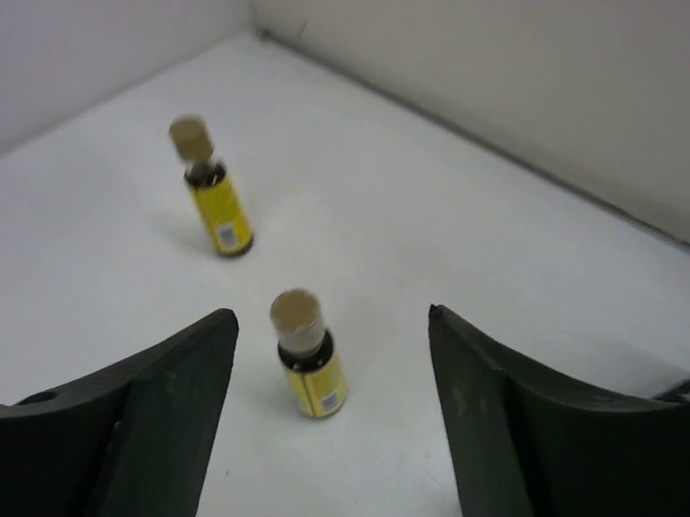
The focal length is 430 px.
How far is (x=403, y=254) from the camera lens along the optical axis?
1.436ft

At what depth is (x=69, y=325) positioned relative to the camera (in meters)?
0.404

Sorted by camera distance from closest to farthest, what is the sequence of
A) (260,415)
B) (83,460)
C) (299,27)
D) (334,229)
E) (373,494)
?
(83,460) < (373,494) < (260,415) < (334,229) < (299,27)

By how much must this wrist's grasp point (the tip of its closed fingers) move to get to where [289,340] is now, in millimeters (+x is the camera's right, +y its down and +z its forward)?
(-27, 25, 88)

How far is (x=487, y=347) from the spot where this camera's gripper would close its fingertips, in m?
0.060

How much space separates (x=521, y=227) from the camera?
1.487 ft

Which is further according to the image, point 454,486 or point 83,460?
point 454,486

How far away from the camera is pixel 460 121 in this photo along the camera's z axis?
56.0cm

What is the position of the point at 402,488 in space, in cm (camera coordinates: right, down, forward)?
(4.1, 16.9, 31.5)

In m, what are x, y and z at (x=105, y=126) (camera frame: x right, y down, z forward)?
(-0.332, -0.185, 0.578)

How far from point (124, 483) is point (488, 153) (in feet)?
1.718

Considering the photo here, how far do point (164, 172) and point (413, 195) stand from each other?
30.4 centimetres

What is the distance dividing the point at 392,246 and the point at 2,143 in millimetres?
530

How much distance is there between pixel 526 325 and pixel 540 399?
1.134 feet

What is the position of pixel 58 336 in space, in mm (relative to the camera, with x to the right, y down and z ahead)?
(-272, 71, 397)

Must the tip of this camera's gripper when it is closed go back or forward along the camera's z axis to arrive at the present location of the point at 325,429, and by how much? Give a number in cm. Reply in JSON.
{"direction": "forward", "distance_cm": 19.3}

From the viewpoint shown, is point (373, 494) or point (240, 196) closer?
point (373, 494)

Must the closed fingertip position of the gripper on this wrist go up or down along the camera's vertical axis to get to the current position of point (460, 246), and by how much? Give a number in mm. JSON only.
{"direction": "up", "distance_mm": 35}

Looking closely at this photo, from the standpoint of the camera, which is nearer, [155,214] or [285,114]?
[155,214]

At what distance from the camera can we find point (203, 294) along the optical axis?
16.46 inches

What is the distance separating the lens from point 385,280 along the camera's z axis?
42.0 centimetres

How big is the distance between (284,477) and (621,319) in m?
0.327

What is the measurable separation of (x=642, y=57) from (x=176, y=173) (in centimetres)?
50.2

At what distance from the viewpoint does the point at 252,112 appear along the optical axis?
1.917ft

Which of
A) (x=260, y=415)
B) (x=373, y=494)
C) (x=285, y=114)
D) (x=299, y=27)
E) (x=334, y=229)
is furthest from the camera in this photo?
(x=299, y=27)

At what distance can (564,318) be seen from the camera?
391 millimetres

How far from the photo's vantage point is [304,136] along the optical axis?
0.551 m
